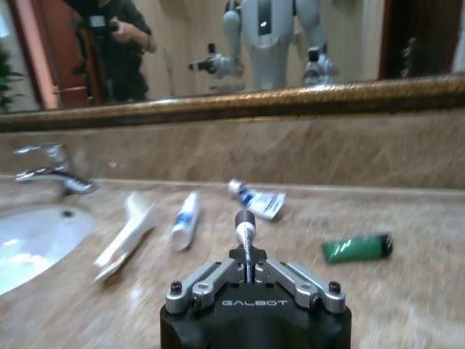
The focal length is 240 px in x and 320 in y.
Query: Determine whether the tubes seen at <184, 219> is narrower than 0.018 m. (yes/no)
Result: No
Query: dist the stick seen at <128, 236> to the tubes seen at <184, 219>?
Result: Straight line: 10.1 cm.
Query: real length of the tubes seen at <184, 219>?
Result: Estimated 12.9 cm.
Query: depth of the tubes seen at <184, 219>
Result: 44.1 cm, roughly.
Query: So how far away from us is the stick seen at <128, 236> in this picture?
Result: About 41.9 cm from the camera.
